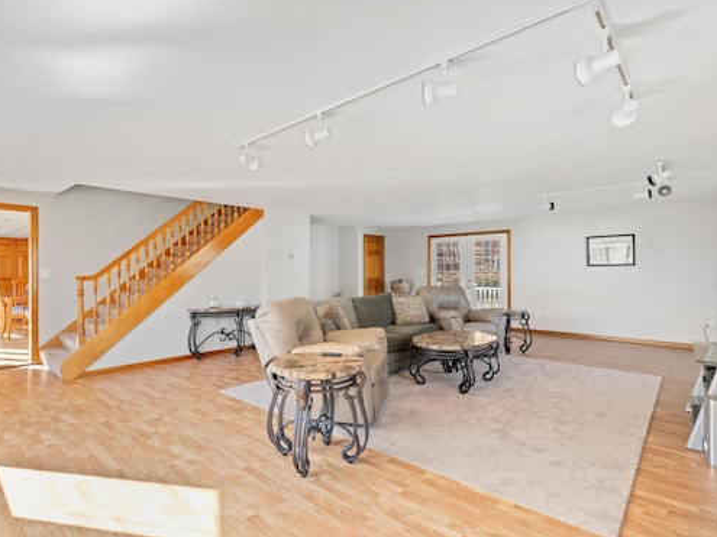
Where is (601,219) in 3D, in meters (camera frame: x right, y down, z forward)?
(4.17, -0.84, 7.29)

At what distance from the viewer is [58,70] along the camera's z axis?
78.9 inches

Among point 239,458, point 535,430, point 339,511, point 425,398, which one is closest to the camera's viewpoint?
point 339,511

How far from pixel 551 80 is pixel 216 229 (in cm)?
551

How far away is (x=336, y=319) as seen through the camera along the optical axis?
14.2 feet

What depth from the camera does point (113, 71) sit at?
2028 mm

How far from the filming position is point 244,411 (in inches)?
138

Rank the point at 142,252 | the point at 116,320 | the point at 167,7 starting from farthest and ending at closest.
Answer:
the point at 142,252, the point at 116,320, the point at 167,7

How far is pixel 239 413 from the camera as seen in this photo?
3468 mm

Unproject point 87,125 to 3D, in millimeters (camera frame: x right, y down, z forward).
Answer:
(-1899, -1002, 2799)

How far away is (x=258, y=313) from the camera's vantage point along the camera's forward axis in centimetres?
323

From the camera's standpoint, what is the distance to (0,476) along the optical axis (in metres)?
2.37

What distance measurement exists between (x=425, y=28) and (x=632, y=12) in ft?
2.65

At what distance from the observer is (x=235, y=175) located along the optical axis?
4362 millimetres

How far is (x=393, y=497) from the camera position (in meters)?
2.21

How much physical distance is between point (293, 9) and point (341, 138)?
1635 mm

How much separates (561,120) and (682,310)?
212 inches

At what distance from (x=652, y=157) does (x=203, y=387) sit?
4901 millimetres

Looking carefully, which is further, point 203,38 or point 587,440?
point 587,440

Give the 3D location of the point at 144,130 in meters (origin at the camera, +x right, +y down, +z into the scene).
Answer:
(-1.57, -1.01, 2.95)

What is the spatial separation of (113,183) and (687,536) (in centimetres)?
554

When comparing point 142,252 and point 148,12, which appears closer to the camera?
point 148,12

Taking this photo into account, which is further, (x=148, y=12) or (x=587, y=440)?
(x=587, y=440)
